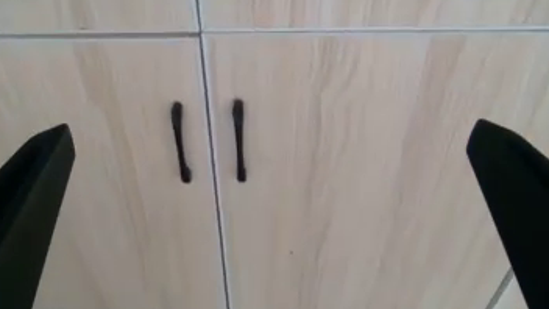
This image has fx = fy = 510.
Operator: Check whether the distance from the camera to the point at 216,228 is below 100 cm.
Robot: yes
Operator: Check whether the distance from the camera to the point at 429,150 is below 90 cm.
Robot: yes
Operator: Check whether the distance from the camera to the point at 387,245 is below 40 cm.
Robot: no
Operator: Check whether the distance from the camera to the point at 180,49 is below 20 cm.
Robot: no
